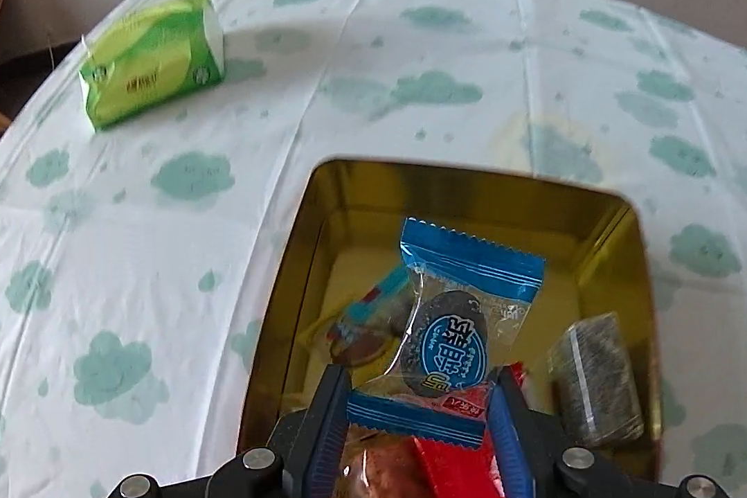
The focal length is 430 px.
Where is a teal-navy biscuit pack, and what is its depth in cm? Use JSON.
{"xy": [474, 287], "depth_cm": 12.5}
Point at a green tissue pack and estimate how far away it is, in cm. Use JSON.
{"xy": [163, 52], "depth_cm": 27.1}
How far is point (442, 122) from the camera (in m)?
0.296
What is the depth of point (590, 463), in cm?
7.3
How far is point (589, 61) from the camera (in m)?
0.346
